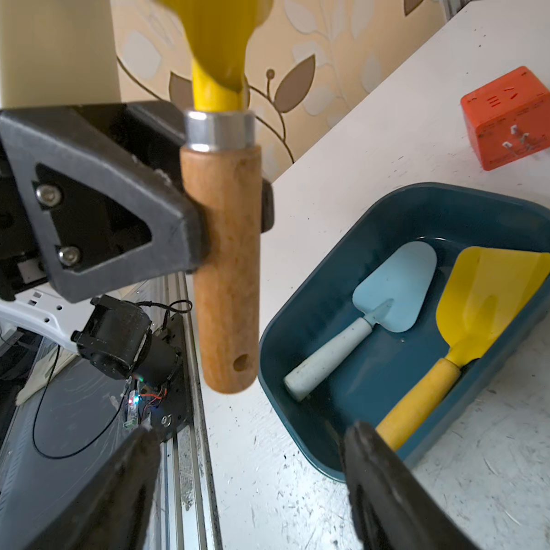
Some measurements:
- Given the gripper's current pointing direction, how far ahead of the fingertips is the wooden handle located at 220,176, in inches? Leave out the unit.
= 0.7
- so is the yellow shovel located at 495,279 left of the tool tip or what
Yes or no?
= No
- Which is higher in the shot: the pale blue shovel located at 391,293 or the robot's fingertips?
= The pale blue shovel located at 391,293
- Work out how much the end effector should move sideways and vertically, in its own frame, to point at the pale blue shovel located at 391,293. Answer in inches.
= 5.7 right; 2.7 down
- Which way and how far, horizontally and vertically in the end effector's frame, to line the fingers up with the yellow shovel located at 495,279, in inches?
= 7.5 right; 0.9 down
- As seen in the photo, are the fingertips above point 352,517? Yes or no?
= Yes
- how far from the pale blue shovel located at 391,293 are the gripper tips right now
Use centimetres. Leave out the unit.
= 25.9
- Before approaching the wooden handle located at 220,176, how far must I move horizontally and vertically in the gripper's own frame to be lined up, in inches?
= 0.3 left; 2.8 up
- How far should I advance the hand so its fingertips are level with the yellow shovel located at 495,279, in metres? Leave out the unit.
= 0.145
